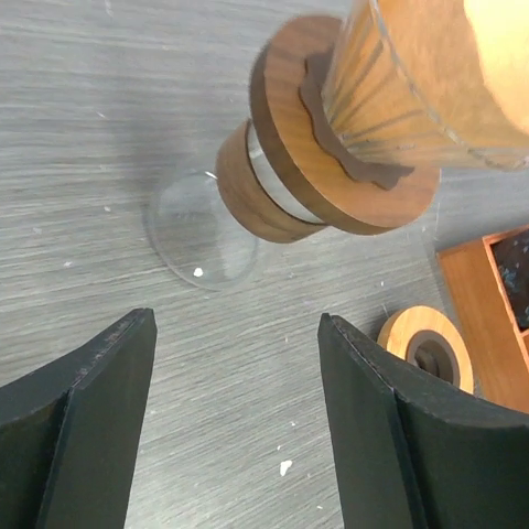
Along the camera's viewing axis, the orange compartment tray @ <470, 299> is 16.5 inches out.
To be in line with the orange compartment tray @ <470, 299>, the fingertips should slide 8.1 inches to the right.
